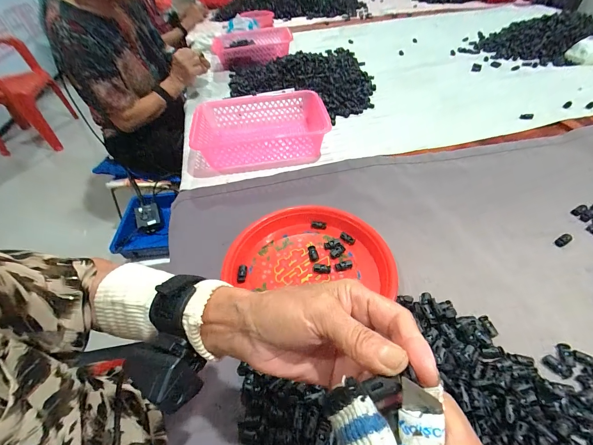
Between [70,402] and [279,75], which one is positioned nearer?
[70,402]

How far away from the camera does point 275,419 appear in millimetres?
310

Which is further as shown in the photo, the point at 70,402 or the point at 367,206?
the point at 367,206

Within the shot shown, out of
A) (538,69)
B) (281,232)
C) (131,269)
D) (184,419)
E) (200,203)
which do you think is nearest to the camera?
(131,269)

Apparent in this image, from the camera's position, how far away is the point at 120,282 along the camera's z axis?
261 millimetres

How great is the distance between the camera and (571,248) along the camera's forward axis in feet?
1.513

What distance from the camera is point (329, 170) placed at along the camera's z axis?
2.060 ft

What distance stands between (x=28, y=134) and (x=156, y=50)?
4.449ft

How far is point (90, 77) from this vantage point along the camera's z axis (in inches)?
29.28

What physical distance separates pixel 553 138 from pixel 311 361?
790 millimetres

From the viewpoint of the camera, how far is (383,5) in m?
1.735

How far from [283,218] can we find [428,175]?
1.069 feet

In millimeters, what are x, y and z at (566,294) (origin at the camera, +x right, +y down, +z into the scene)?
(389, 104, 408)

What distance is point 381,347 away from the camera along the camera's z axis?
0.156m

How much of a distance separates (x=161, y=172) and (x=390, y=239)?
860 millimetres

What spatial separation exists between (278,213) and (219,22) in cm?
159.5

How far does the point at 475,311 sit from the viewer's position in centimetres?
39.5

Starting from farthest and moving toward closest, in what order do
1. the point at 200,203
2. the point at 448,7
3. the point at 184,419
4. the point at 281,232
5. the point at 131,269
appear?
the point at 448,7 → the point at 200,203 → the point at 281,232 → the point at 184,419 → the point at 131,269

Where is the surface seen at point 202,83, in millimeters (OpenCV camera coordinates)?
(-343, -511, 1038)

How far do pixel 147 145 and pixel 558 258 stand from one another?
1032 millimetres

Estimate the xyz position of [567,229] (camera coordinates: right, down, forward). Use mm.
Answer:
(462, 12, 483)

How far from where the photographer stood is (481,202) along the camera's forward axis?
1.736ft

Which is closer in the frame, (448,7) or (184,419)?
(184,419)
